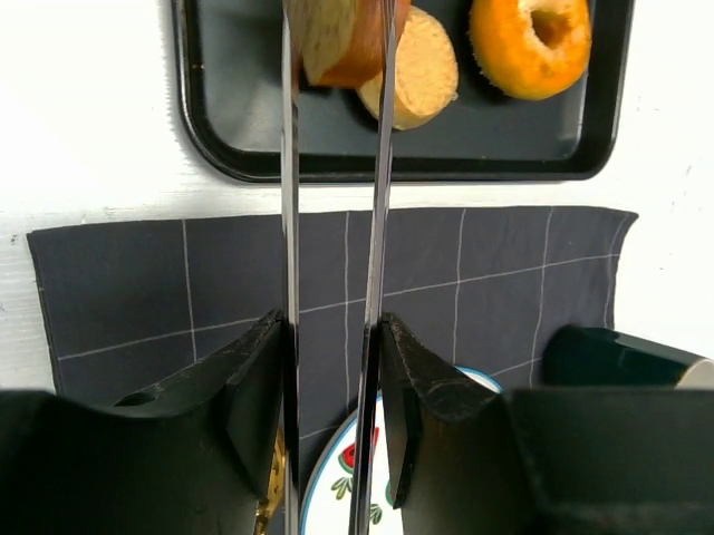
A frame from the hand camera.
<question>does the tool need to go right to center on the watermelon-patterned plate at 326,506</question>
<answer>no</answer>
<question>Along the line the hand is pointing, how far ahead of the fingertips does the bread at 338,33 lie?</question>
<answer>About 12.6 centimeters, forward only.</answer>
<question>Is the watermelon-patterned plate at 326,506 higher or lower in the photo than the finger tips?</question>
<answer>The watermelon-patterned plate at 326,506 is lower in the photo.</answer>
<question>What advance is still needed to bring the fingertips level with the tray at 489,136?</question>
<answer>Around 20.2 centimeters to go.</answer>
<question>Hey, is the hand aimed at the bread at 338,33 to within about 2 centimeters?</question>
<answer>no</answer>
